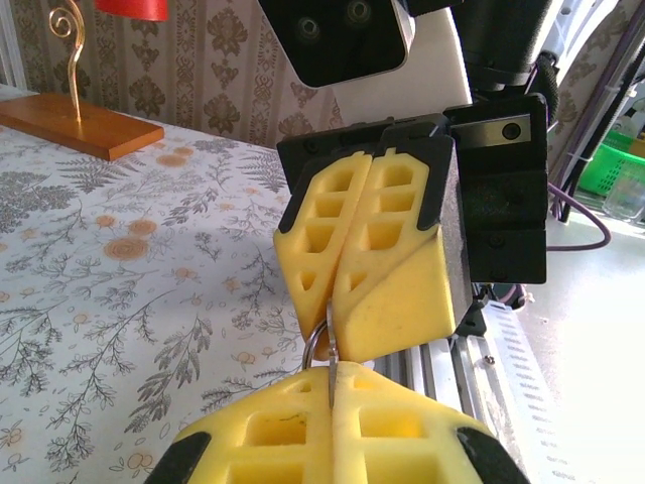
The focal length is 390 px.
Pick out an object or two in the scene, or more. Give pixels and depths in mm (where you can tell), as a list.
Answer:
- small silvery key [333,371]: 85 mm
- ring [314,341]

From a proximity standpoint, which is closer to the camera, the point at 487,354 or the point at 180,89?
the point at 487,354

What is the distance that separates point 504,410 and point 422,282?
0.283 metres

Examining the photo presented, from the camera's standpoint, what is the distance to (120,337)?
0.302m

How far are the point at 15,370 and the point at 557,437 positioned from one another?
0.403 meters

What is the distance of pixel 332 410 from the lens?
0.229 ft

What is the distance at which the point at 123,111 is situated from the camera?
73.8 cm

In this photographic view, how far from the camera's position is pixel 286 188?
1.870 feet

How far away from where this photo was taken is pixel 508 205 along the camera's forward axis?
14.3 cm

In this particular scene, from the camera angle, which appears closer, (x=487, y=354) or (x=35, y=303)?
(x=35, y=303)

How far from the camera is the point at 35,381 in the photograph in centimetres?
25.9

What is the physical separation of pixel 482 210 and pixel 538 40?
0.094m

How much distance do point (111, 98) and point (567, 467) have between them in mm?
850

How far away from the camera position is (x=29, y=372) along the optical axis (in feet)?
0.866

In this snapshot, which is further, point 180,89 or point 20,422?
point 180,89

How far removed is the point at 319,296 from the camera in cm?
10.0

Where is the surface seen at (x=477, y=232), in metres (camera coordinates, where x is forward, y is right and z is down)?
(0.150, 0.058, -0.004)

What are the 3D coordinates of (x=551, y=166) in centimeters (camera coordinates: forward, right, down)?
(72.5, 42.0, -14.1)
